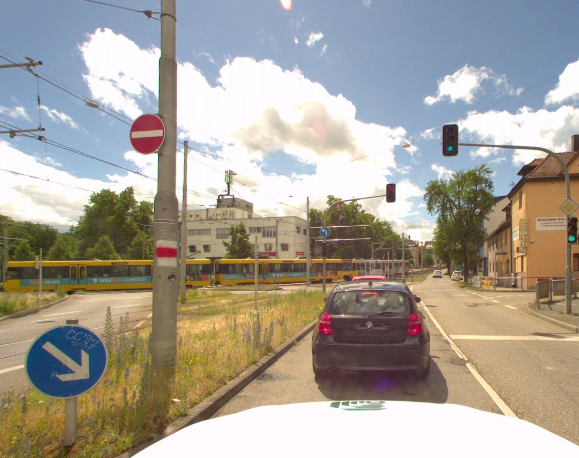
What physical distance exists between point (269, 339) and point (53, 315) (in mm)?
12659

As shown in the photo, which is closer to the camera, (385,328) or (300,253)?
(385,328)

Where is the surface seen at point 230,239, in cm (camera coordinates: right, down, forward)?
(-1188, 256, 7680)

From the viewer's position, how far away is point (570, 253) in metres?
22.0

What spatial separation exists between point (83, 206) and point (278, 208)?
65228 millimetres

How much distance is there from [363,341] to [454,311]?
9.87 meters

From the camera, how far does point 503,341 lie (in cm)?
645

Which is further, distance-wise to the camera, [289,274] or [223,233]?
[223,233]

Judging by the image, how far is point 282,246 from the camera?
7085 cm

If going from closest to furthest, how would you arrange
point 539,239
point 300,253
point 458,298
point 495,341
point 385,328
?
point 385,328, point 495,341, point 458,298, point 539,239, point 300,253

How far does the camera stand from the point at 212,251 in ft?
257

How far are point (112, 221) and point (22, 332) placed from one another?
231ft

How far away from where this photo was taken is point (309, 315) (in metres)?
10.3

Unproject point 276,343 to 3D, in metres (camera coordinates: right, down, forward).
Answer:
(-0.23, 2.24, 6.59)

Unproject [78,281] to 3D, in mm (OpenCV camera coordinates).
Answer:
(-20772, 5595, 38493)

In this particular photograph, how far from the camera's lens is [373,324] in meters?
4.24

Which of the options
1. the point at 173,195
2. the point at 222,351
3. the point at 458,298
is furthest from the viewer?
the point at 458,298

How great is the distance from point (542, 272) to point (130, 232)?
7228cm

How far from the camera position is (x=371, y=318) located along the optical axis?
14.3 feet

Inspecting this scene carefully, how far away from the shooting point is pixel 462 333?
25.0 ft

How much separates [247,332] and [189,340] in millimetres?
1101

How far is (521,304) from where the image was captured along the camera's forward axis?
13731mm
